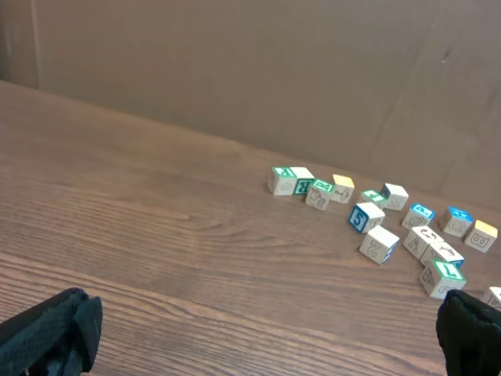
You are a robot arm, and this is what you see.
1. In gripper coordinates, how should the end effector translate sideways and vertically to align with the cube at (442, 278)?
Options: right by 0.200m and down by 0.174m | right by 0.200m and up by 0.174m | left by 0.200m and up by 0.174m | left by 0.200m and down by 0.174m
right by 0.200m and down by 0.174m
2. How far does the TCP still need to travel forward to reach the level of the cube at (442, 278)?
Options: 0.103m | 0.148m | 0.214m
0.214m
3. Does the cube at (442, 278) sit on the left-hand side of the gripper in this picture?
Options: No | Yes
No
